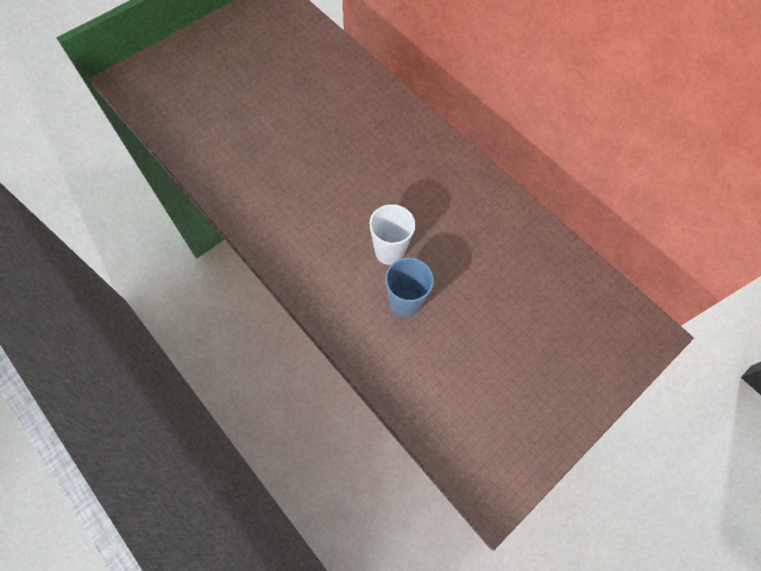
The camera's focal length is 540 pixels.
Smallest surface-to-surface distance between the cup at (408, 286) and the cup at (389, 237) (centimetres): 2.9 cm
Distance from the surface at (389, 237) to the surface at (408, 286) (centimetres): 11.1 cm
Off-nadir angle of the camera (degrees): 24 degrees
